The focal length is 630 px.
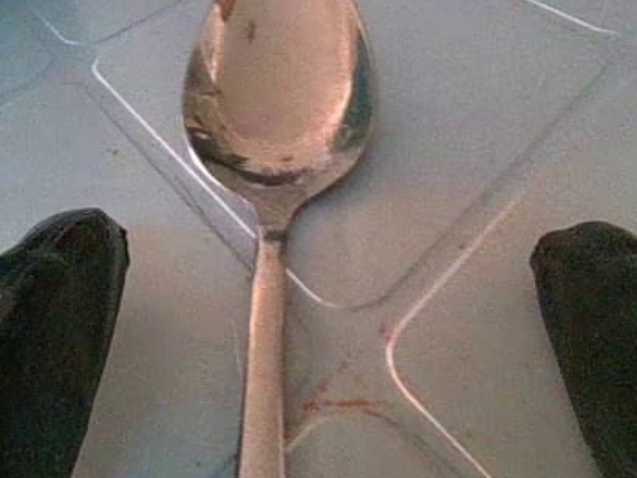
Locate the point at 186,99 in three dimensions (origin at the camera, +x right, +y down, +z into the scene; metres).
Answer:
(-0.027, -0.028, 0.124)

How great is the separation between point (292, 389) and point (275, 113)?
52mm

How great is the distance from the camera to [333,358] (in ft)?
0.337

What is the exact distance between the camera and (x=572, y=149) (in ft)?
0.440

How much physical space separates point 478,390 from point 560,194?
4.7 centimetres

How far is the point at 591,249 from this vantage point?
3.55 inches

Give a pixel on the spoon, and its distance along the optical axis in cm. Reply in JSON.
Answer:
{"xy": [275, 92], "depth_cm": 12.1}

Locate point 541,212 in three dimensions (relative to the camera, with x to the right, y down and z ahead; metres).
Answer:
(0.042, -0.005, 0.122)

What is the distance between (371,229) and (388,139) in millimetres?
26

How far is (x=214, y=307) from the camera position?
0.107 meters

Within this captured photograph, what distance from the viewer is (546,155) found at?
133mm

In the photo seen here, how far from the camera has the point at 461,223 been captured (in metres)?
0.121

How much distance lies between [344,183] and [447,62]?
0.163 ft

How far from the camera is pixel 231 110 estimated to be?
120 mm

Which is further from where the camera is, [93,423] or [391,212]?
[391,212]

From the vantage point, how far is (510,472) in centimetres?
9.1

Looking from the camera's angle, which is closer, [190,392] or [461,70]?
[190,392]

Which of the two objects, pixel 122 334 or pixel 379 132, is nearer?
pixel 122 334
